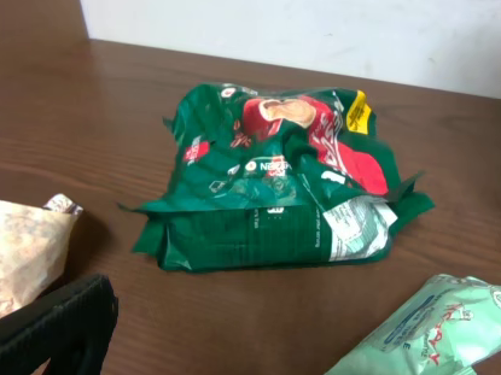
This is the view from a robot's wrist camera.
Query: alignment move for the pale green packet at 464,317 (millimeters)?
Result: right: 88, down: 100
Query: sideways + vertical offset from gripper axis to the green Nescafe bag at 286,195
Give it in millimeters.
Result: left: 12, down: 71
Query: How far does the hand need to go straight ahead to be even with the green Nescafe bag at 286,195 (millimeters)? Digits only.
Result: 165
